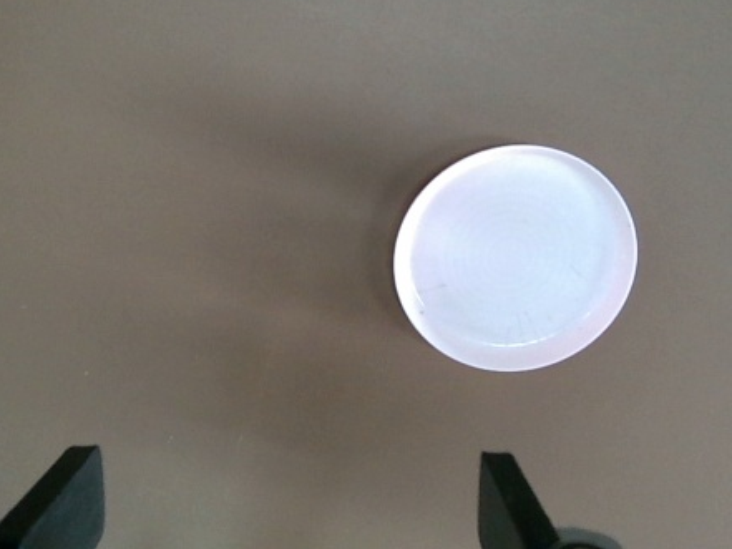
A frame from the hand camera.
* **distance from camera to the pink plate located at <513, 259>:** 51 centimeters.
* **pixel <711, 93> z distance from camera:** 47 centimeters.
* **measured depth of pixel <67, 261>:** 53 centimeters.
